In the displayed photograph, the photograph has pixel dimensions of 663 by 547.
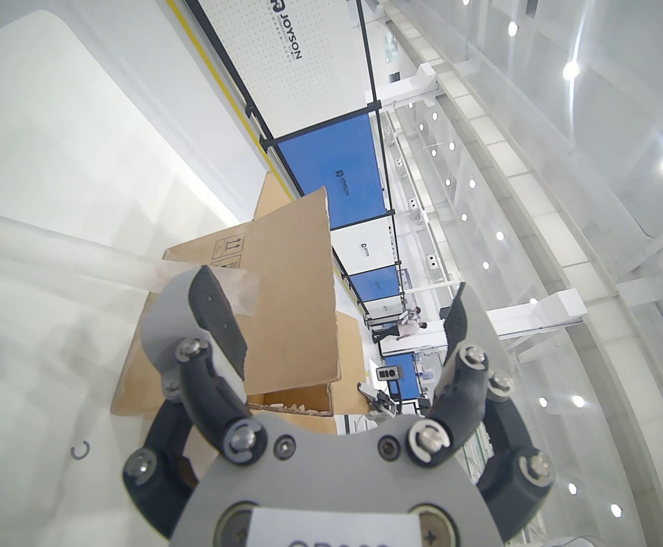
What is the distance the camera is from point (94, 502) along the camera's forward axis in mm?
220

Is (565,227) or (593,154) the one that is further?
(565,227)

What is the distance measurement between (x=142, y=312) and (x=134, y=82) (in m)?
1.366

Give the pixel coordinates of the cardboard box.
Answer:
(290, 290)

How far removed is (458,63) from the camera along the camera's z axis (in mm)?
5879

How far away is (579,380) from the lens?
410.7 centimetres

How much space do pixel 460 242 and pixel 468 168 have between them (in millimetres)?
1910

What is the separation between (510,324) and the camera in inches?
174.66

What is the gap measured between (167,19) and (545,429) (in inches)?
319.45

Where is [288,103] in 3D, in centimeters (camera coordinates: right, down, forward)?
(-43.3, -147.3, 209.0)

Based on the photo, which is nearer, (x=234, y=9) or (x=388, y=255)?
(x=234, y=9)

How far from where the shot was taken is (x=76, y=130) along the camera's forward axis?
28.1 cm

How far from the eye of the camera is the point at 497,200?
17.843ft

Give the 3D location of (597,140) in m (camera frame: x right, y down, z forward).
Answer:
(4.008, -2.061, 3.432)

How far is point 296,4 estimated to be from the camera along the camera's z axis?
1.540 meters

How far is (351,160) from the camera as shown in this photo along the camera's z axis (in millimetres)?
2612

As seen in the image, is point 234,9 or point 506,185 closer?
point 234,9

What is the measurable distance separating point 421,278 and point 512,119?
4.016 metres
